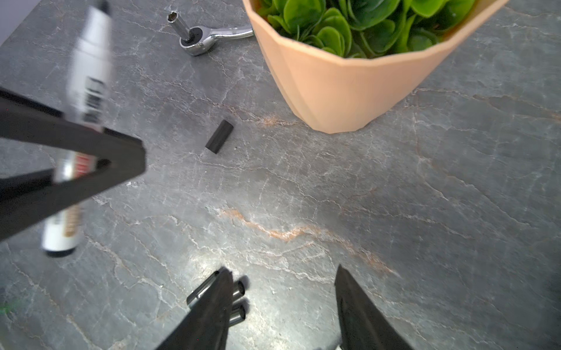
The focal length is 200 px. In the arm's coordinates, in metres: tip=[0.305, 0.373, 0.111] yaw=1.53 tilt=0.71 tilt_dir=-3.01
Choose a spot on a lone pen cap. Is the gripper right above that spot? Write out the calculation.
Lone pen cap: at (219, 136)
Spot straight below the gripper: (295, 248)
Offset right in the picture ≈ -0.083 m
Offset up in the picture ≈ 0.109 m
Picture right, in the arm's axes = (cos(yaw), sin(yaw)) = (cos(1.53), sin(1.53)) = (0.041, 0.999)
Picture up, in the arm's axes = (-sin(yaw), cos(yaw)) = (-0.999, 0.041)
Move = offset right * picture right + offset up * picture up = -0.083 * (0.041, 0.999) + 0.109 * (-0.999, 0.041) = (-0.112, -0.078) m
New position = tip + move = (0.305, 0.373) + (-0.112, -0.078) = (0.193, 0.295) m
Length of the move = sqrt((-0.112)^2 + (-0.078)^2) = 0.136 m
Lined up (within 0.02 m)? 0.136 >= 0.02, so no
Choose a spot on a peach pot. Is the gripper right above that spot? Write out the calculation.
Peach pot: at (334, 90)
Spot straight below the gripper: (295, 248)
Offset right in the picture ≈ 0.029 m
Offset up in the picture ≈ 0.090 m
Picture right, in the arm's axes = (cos(yaw), sin(yaw)) = (cos(1.53), sin(1.53)) = (0.041, 0.999)
Picture up, in the arm's axes = (-sin(yaw), cos(yaw)) = (-0.999, 0.041)
Move = offset right * picture right + offset up * picture up = 0.029 * (0.041, 0.999) + 0.090 * (-0.999, 0.041) = (-0.089, 0.033) m
New position = tip + move = (0.305, 0.373) + (-0.089, 0.033) = (0.216, 0.406) m
Length of the move = sqrt((-0.089)^2 + 0.033^2) = 0.095 m
Lined up (within 0.02 m)? 0.095 >= 0.02, so no
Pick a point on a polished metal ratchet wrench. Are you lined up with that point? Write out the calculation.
Polished metal ratchet wrench: at (197, 41)
Spot straight below the gripper: (295, 248)
Offset right in the picture ≈ -0.111 m
Offset up in the picture ≈ 0.215 m
Picture right, in the arm's axes = (cos(yaw), sin(yaw)) = (cos(1.53), sin(1.53)) = (0.041, 0.999)
Picture up, in the arm's axes = (-sin(yaw), cos(yaw)) = (-0.999, 0.041)
Move = offset right * picture right + offset up * picture up = -0.111 * (0.041, 0.999) + 0.215 * (-0.999, 0.041) = (-0.219, -0.102) m
New position = tip + move = (0.305, 0.373) + (-0.219, -0.102) = (0.086, 0.271) m
Length of the move = sqrt((-0.219)^2 + (-0.102)^2) = 0.242 m
Lined up (within 0.02 m)? 0.242 >= 0.02, so no
